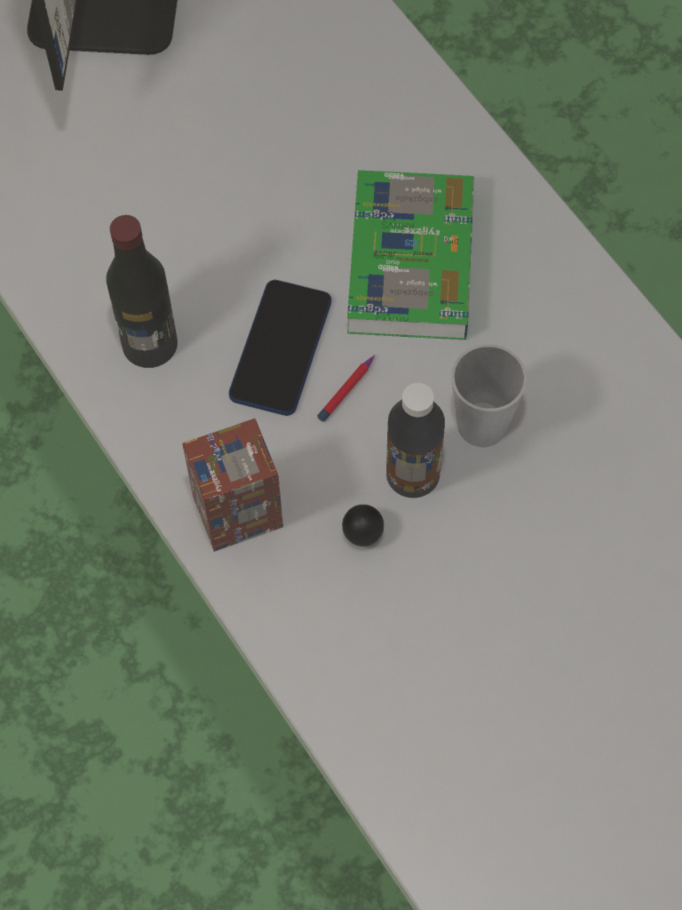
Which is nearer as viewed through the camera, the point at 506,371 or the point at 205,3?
the point at 506,371

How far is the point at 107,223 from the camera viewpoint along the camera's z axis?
2.033 meters

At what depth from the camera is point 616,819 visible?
1.747 m

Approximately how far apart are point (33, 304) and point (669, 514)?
71.6cm

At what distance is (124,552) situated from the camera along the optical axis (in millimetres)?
2572

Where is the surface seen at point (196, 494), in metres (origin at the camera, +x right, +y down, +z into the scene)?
(-0.143, 0.039, 1.823)

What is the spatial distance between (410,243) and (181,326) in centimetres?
26.3

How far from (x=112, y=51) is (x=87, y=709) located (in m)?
0.887

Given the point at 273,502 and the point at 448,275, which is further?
the point at 448,275

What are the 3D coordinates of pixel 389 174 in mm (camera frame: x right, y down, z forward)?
(53, -308, 2017)

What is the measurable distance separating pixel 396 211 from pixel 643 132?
989mm

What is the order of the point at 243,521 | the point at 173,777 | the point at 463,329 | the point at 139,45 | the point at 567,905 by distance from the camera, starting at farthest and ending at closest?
1. the point at 173,777
2. the point at 139,45
3. the point at 463,329
4. the point at 243,521
5. the point at 567,905

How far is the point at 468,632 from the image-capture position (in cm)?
182.8

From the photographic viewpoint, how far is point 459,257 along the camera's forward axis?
197.2 centimetres

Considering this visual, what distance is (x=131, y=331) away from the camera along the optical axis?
6.191ft

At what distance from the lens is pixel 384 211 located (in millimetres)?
1997

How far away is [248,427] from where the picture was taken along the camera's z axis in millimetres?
1781
